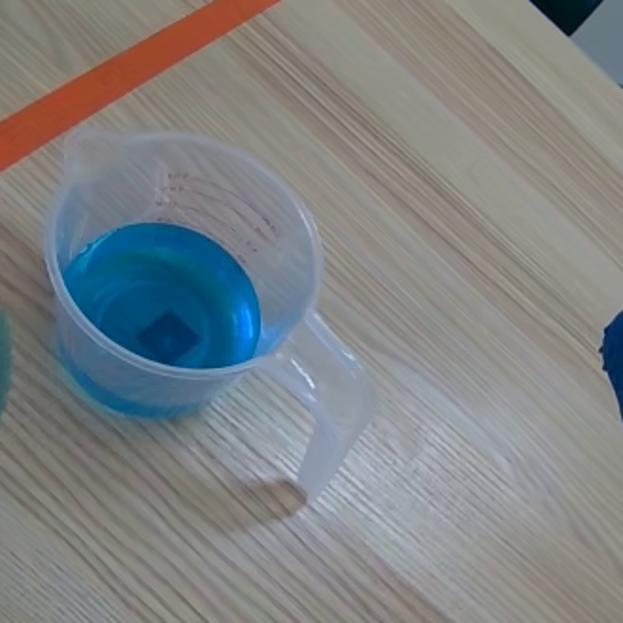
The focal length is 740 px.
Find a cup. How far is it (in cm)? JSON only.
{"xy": [197, 184], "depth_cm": 27.9}
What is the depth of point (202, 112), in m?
0.38
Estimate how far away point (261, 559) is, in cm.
30.2
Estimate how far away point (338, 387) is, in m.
0.26
